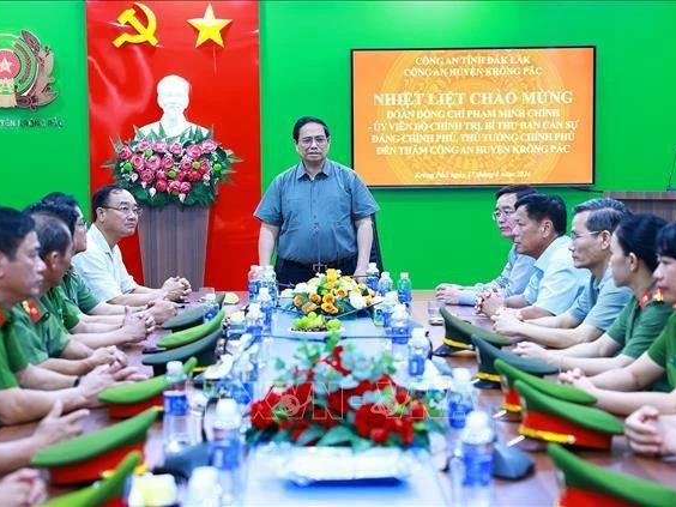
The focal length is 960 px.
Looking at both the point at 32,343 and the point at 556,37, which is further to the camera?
the point at 556,37

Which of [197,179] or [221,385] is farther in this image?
[197,179]

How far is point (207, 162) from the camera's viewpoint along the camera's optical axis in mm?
6238

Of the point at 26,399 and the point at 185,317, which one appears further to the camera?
the point at 185,317

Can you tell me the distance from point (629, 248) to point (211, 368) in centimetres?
137

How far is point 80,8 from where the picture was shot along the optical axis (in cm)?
701

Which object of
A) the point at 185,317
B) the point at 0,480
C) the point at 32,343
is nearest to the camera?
the point at 0,480

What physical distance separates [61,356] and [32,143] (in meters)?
4.15

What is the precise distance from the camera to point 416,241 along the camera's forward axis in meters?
7.22

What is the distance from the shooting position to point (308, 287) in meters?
3.96

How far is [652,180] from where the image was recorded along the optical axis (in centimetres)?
714

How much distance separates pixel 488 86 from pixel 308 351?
17.0ft

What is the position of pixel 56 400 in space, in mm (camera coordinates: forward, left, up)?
(2395, 703, -369)

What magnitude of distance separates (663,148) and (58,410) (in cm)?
592

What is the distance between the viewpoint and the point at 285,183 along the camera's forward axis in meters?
5.28

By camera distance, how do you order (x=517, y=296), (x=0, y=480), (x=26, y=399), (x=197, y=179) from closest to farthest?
(x=0, y=480)
(x=26, y=399)
(x=517, y=296)
(x=197, y=179)

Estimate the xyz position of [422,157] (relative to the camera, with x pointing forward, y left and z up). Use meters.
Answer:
(7.02, -0.62, 0.70)

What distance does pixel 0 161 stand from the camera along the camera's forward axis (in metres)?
7.08

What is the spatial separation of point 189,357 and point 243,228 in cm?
443

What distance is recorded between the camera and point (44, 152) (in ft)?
23.2

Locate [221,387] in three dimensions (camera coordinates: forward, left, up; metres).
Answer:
(2.46, 0.30, -0.34)

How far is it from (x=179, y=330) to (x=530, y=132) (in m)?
4.13

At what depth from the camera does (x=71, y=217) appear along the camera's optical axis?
3729mm
